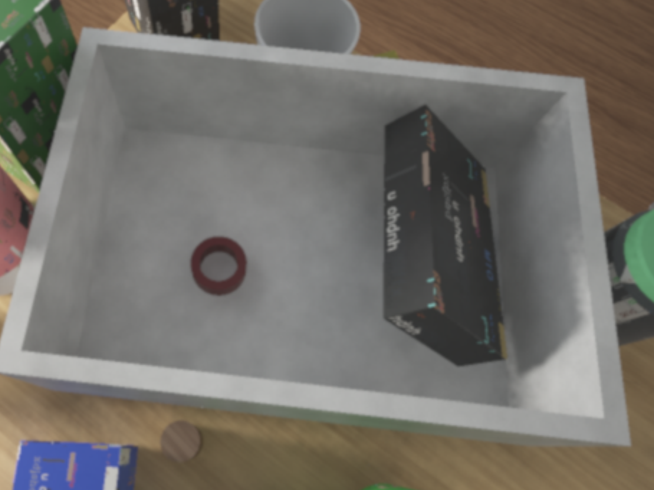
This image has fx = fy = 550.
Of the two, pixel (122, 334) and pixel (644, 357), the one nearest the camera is pixel (122, 334).
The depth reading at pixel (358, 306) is 476 millimetres.
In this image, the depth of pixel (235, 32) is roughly 559 millimetres.
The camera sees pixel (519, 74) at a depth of 438 millimetres.
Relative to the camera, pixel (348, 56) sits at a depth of 420 millimetres.
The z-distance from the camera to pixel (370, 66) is 420 millimetres.
